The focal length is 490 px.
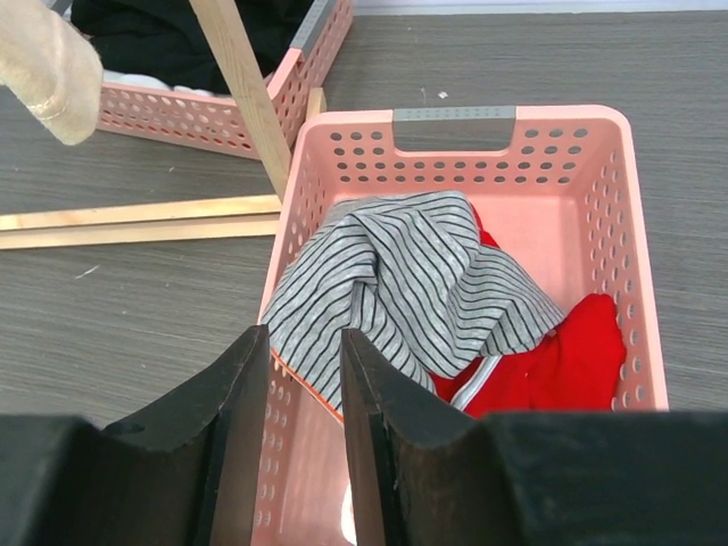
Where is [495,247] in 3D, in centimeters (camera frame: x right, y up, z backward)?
(7.9, 1.6, -31.0)

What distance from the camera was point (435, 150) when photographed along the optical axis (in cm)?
36.3

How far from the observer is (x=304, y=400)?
34.5cm

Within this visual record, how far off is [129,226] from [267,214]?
0.124 metres

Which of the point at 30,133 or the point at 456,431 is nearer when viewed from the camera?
the point at 456,431

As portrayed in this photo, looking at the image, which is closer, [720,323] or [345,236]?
[345,236]

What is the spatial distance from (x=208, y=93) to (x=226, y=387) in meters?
0.376

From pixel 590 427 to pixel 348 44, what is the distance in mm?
522

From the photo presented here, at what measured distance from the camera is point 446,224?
283mm

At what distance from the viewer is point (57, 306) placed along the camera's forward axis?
15.95 inches

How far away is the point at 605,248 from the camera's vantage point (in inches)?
12.84

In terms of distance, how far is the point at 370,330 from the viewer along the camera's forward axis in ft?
0.827

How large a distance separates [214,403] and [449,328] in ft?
0.635

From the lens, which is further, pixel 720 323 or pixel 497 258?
pixel 720 323

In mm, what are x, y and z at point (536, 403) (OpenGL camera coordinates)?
(93, -71, -277)

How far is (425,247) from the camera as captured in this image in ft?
0.887

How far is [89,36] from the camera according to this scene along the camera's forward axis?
487 mm
